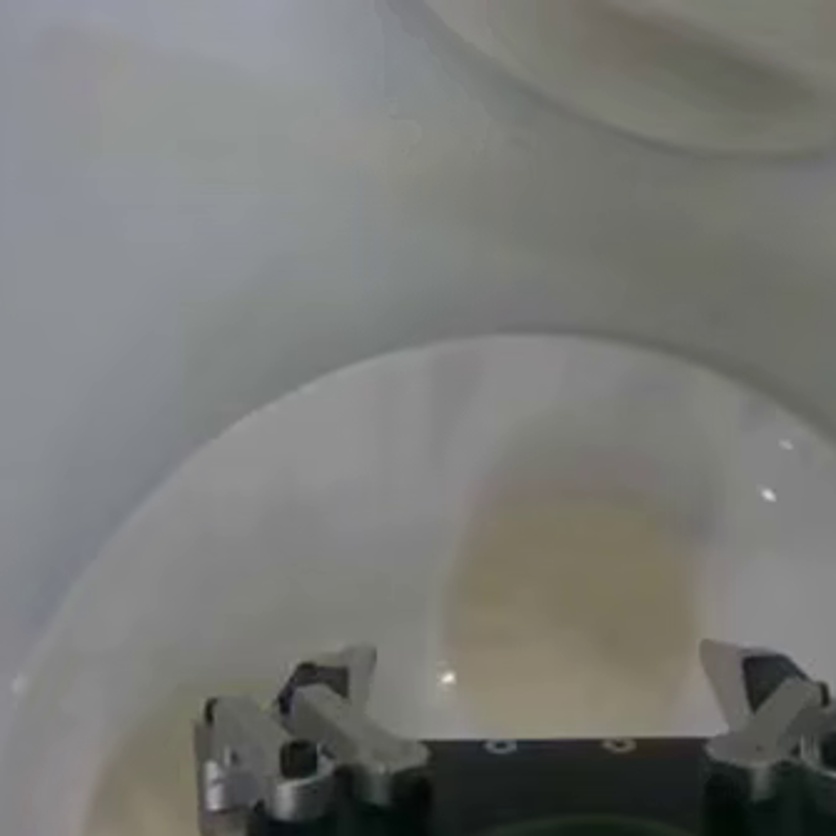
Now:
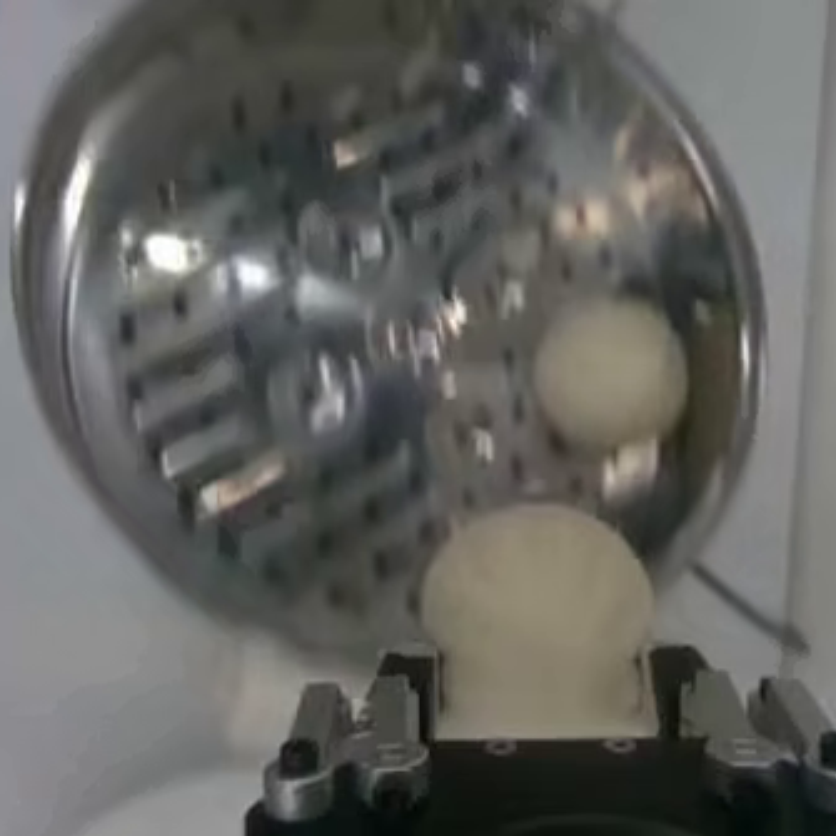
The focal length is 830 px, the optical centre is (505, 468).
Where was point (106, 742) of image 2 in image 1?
[286, 292]
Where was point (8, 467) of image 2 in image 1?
out of view
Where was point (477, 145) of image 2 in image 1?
out of view
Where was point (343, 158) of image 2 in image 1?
out of view
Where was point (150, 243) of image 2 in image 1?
out of view
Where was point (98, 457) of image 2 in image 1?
out of view
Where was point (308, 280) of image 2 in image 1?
out of view
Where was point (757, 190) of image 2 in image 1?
out of view
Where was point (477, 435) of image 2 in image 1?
out of view
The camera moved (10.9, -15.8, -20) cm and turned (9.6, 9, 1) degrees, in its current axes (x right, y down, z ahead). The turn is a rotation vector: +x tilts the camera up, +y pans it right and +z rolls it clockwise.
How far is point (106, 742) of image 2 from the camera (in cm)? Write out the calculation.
Same point in image 1: (286, 292)
Lens distortion: small
With the camera's turn undone = (286, 292) rotated by (-9.6, -9, -1) degrees = (143, 433)
Parallax in y = 433 - 742 = -309 px
Pixels from centre = 433 - 468 = -35 px
Depth = (focal length * move down - pixels from centre * move ahead) / parallax = (830 * (-15.8) - (-35) * (-20)) / (-309) = (-13114 - 700) / (-309) = -13814 / (-309) = 44.7 cm
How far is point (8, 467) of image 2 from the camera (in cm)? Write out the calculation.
Same point in image 1: out of view, so can't triangulate
Estimated depth: about 45.0 cm
